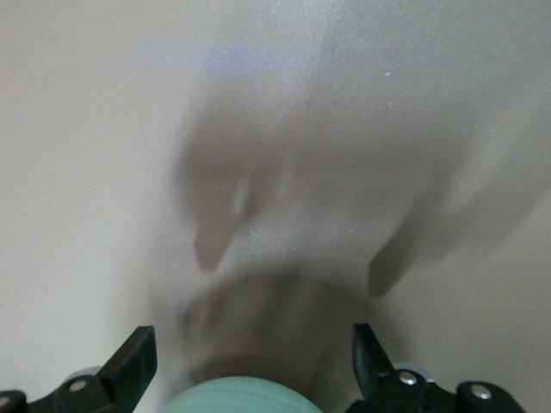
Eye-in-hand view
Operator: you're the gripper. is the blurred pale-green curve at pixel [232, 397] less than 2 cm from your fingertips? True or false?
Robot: False
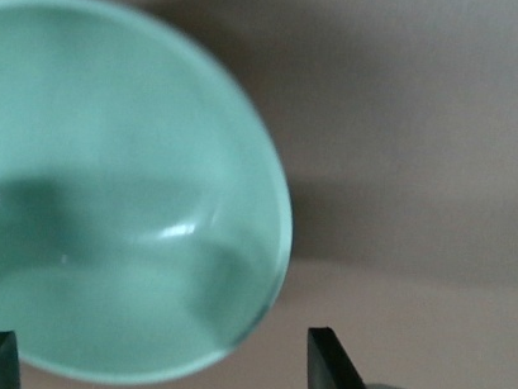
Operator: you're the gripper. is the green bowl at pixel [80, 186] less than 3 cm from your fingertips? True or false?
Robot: False
